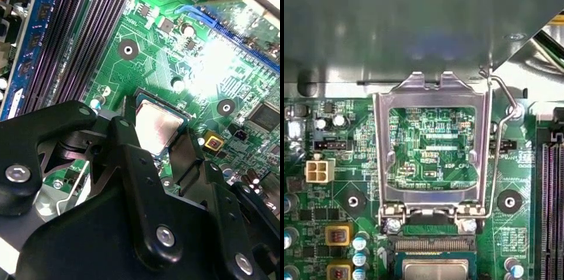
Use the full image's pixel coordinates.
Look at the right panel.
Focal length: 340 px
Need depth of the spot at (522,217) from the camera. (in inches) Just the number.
6.5
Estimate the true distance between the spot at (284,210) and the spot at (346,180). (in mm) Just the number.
31
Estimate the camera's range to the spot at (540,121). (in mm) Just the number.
164
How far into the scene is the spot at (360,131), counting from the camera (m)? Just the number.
0.163
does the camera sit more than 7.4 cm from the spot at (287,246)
yes
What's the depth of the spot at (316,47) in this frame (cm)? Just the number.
10.9
